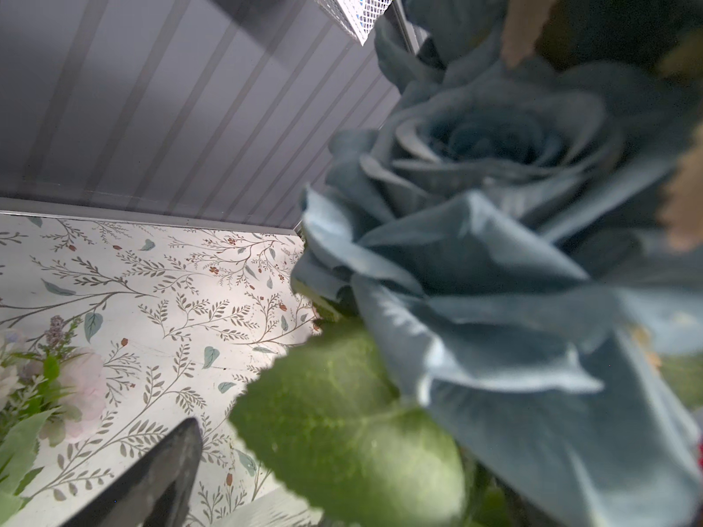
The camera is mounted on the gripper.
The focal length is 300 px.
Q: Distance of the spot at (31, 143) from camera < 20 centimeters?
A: nope
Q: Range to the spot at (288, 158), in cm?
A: It's 56.0 centimeters away.
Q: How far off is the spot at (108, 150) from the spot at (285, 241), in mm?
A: I'd say 365 millimeters.
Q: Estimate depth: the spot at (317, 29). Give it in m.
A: 0.402 meters.
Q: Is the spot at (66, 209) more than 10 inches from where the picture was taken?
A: yep
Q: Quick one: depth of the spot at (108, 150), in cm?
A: It's roughly 34.3 centimeters from the lens.
